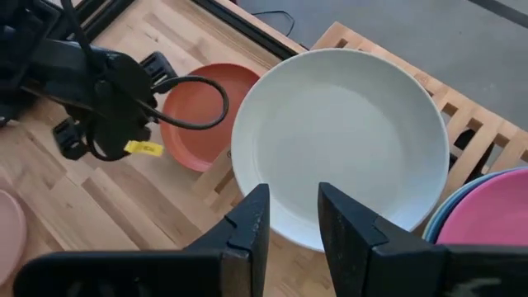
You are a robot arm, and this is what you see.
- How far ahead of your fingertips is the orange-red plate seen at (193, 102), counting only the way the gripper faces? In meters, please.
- 0.388 m
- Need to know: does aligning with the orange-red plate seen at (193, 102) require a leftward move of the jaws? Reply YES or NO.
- YES
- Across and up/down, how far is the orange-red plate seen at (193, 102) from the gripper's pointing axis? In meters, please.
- left: 0.148 m, down: 0.035 m
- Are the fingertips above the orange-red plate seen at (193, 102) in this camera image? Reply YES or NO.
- NO
